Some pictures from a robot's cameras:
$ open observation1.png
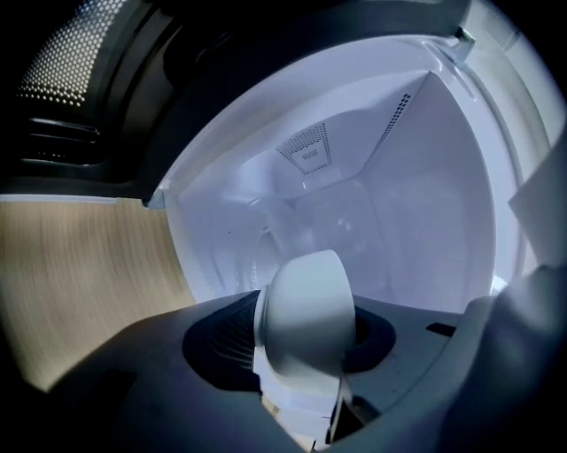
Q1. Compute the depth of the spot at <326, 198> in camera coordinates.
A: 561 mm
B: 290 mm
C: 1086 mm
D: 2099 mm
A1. B

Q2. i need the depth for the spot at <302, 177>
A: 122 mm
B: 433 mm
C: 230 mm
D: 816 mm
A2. C

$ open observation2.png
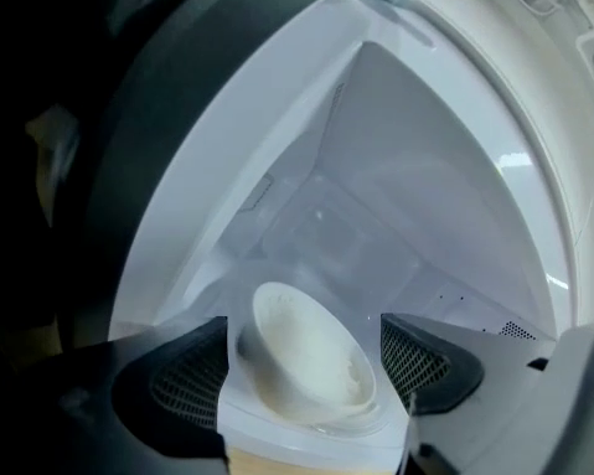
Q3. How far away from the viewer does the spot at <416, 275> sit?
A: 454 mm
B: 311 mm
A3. B

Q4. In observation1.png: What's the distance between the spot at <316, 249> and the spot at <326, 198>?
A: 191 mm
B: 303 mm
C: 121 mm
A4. C

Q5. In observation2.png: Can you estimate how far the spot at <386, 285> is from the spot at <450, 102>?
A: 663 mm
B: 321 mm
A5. B

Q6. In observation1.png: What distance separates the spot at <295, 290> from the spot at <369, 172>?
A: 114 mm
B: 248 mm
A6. B

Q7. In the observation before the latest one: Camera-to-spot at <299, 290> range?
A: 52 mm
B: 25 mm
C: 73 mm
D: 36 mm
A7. C

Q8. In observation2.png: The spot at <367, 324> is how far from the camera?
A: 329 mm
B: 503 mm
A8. A

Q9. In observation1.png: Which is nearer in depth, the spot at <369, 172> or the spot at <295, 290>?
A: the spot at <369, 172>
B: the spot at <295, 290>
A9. B

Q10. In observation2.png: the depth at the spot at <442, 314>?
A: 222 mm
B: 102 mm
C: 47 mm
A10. A

